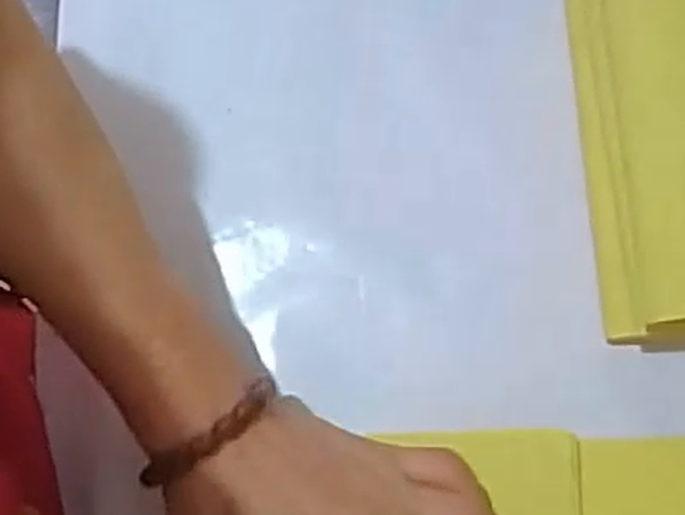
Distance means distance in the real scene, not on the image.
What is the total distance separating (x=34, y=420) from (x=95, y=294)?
10.2 cm

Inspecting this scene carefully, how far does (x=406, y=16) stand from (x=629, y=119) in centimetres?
12.1

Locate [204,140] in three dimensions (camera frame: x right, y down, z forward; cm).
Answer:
(-6.3, -5.3, 46.1)

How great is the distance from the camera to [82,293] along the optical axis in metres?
0.334

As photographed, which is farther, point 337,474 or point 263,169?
point 263,169

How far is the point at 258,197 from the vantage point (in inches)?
17.70

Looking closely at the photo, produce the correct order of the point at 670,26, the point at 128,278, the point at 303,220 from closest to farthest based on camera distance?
the point at 128,278 < the point at 670,26 < the point at 303,220

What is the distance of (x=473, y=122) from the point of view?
453mm

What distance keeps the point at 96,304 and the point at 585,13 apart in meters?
0.229

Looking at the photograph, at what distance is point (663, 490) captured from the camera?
14.99 inches

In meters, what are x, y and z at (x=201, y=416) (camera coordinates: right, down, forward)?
(-0.048, 0.054, 0.342)

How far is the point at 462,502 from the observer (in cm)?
35.8

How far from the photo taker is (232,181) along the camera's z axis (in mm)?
454

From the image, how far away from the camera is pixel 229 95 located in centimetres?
46.7

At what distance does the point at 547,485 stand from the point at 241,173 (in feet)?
0.629

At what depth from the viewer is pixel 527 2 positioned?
1.506 feet

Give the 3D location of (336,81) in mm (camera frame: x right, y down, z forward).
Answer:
(-3, -81, 463)

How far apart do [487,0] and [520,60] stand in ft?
0.107

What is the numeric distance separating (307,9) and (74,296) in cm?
20.2

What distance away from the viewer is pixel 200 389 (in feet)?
1.124

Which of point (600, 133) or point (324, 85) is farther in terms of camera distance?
point (324, 85)

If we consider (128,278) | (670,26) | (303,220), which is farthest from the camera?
(303,220)
